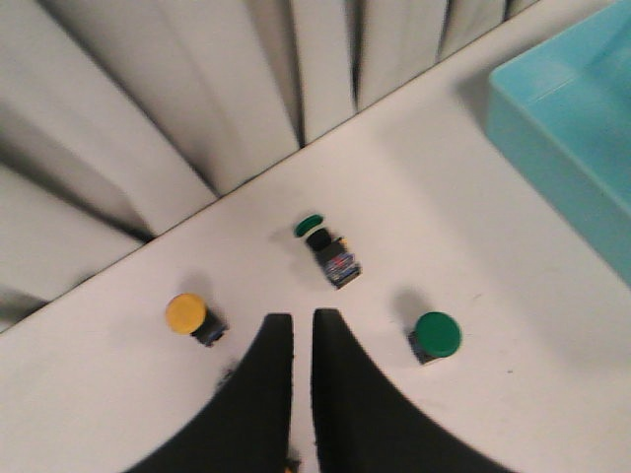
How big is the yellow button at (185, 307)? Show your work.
Real span ≈ 3.7 cm
Endpoints: (185, 293), (185, 333)
Span in pixels = 333 − 293 = 40 px
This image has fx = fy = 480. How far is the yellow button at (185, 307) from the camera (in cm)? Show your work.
Depth = focal length × real span ÷ span in pixels = 480 × 3.7 ÷ 40 = 44.4 cm
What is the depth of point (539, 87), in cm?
54.7
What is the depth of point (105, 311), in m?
0.547
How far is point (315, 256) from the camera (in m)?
0.507
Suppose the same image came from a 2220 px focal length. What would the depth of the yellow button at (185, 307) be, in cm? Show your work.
Depth = focal length × real span ÷ span in pixels = 2220 × 3.7 ÷ 40 = 205.3 cm
